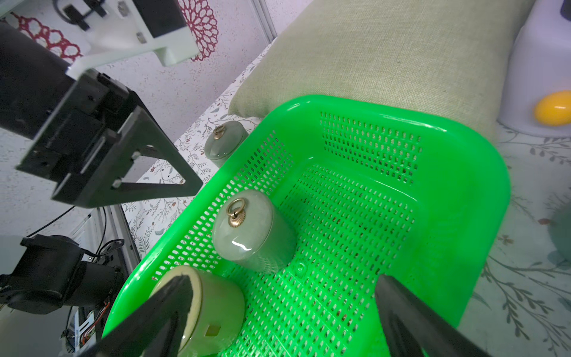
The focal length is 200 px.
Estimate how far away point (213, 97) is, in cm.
70.2
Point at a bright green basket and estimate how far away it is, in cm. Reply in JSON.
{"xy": [387, 185], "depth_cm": 27.4}
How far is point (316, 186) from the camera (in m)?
0.32
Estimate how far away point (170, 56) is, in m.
0.16
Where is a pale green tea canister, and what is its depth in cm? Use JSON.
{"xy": [254, 239], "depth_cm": 21.2}
